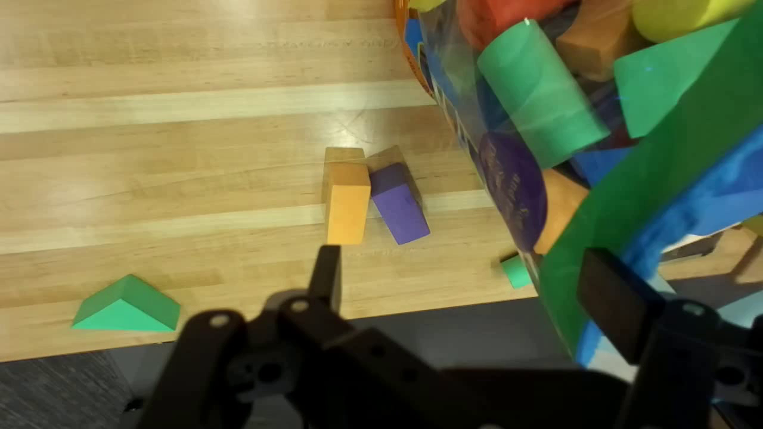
The straight-line distance between the purple block at column 400, row 205 and the green triangular block at column 126, row 305 is 306mm.
Seen from the camera, the green triangular block at column 126, row 305 lies at a depth of 458mm.
The width across the green triangular block at column 126, row 305 works out to 61mm.
The purple block at column 400, row 205 is at a depth of 434mm.
